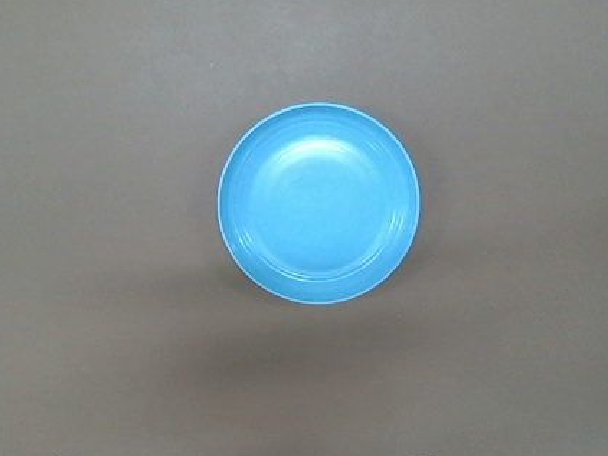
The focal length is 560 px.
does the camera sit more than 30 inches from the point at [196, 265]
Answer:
No
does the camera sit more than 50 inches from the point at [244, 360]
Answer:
No
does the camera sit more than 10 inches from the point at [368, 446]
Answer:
Yes
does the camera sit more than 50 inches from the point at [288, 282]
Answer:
No
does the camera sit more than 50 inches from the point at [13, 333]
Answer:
No
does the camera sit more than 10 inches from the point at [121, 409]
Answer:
Yes
